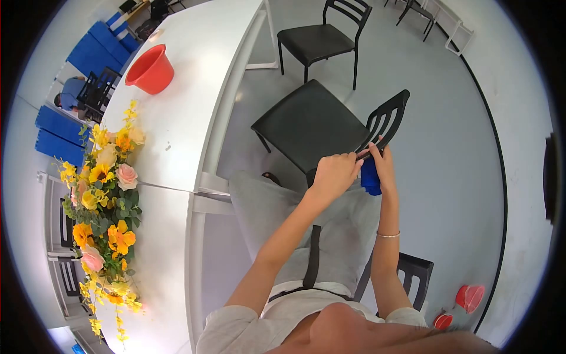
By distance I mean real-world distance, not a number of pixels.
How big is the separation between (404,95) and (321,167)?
0.340 metres

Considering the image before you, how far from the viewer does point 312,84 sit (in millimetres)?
779

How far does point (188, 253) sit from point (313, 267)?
360mm

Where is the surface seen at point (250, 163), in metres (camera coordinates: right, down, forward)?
(-0.192, -0.097, 1.173)

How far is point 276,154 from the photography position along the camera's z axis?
1.196 meters

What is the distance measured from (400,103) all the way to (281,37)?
907 millimetres

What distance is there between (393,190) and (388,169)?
0.050 meters

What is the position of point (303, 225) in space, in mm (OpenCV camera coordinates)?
(47, 94, 357)

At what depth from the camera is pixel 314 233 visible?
2.128ft

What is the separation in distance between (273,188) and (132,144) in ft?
1.913

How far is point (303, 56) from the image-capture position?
85.0 cm

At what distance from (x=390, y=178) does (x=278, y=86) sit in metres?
1.164

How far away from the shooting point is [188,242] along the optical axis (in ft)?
1.425

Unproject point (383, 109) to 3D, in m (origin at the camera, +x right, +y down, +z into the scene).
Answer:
(0.346, -0.231, 0.506)

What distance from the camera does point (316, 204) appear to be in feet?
1.151

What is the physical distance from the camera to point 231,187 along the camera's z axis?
670 mm

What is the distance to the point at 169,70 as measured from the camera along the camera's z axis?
0.485 metres

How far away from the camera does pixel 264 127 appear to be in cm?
79.3
